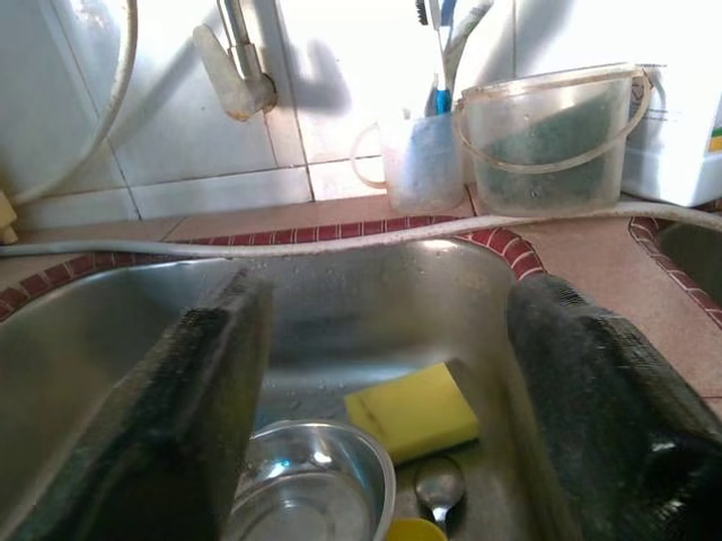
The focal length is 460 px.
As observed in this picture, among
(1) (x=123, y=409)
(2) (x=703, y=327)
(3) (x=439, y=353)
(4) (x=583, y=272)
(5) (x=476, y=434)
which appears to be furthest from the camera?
(3) (x=439, y=353)

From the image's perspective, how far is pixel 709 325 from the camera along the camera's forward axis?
21.0 cm

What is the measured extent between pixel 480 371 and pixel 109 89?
409mm

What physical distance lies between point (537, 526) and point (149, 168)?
43.7 centimetres

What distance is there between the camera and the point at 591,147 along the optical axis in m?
0.29

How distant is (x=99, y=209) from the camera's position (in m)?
0.47

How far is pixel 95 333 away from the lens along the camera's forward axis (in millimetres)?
399

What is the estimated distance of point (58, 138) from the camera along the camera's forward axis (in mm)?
439

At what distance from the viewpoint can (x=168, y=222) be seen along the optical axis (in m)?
0.45

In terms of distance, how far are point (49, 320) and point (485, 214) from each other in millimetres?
363

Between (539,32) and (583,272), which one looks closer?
(583,272)

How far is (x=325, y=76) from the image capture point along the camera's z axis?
0.39 metres

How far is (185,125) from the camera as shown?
0.42m

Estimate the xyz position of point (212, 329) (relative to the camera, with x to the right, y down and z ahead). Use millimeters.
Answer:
(-23, 10, 72)

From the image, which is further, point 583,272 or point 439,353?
point 439,353

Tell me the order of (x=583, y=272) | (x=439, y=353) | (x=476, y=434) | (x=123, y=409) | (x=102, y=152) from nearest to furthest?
(x=123, y=409)
(x=583, y=272)
(x=476, y=434)
(x=439, y=353)
(x=102, y=152)

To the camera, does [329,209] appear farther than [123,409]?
Yes

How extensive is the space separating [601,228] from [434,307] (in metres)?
0.13

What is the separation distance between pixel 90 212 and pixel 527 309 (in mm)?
499

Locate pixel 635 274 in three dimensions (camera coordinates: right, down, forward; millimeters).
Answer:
(156, 5, 255)

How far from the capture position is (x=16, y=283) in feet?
1.24

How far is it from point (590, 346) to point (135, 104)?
0.45 meters

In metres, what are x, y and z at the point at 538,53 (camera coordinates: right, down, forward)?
(0.145, -0.172, 0.366)
